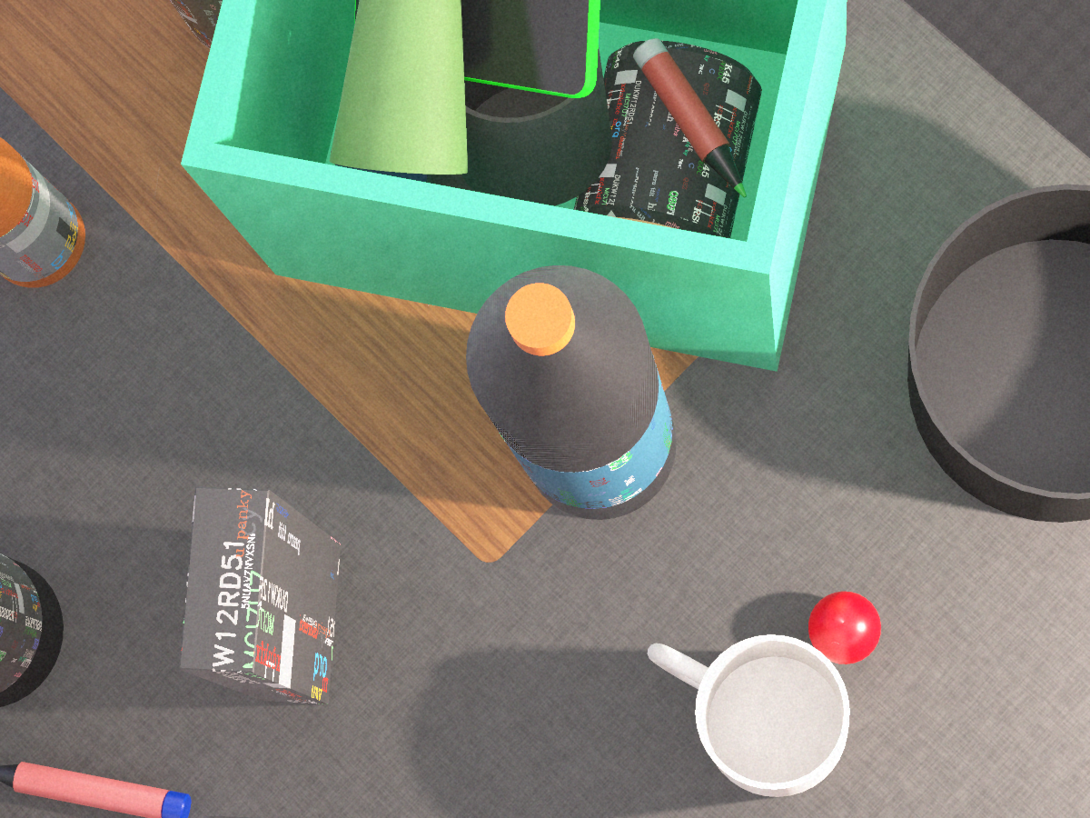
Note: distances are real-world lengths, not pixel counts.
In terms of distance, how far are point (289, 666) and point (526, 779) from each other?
16.6 cm

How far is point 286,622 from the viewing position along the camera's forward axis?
127.5 cm

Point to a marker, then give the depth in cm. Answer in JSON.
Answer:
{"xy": [688, 110], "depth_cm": 132.2}

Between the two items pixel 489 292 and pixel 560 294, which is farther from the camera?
pixel 489 292

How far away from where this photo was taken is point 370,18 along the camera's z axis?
123.1 centimetres

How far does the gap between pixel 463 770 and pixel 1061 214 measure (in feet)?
1.485

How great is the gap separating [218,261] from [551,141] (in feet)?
0.860

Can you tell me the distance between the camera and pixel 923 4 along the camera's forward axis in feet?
7.951

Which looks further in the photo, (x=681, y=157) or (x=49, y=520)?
(x=49, y=520)

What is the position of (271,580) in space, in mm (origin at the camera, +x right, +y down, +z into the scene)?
(-138, 86, 1237)

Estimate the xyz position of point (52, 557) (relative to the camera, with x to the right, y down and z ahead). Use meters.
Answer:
(-0.286, 0.086, 1.426)

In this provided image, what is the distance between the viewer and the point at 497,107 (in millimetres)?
1367

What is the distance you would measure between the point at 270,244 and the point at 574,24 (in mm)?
245

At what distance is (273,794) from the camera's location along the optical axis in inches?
54.48

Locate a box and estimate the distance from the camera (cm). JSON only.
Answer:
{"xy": [259, 597], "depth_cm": 121.5}

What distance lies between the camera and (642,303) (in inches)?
51.41

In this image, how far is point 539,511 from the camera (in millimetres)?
1399

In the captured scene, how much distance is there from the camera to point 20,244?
138.4cm

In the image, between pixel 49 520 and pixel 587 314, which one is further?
pixel 49 520
